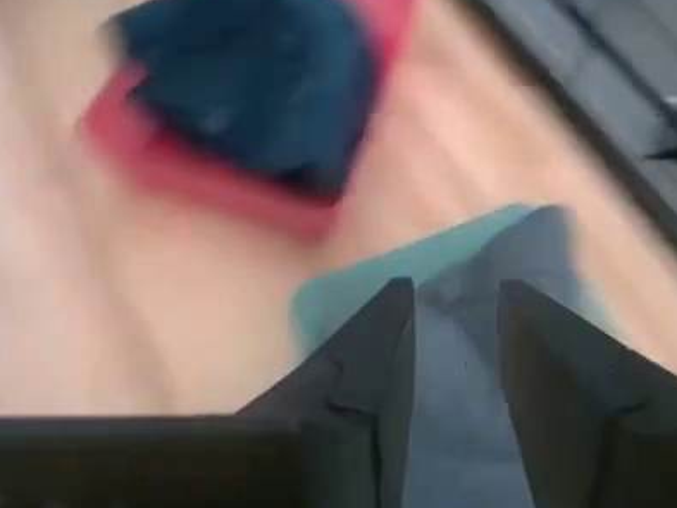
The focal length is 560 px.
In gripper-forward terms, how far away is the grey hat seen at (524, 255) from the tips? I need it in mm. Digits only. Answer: 226
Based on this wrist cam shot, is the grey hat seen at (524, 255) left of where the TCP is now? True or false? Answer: false
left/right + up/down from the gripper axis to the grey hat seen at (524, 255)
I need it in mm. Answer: 62 to the right / 99 down
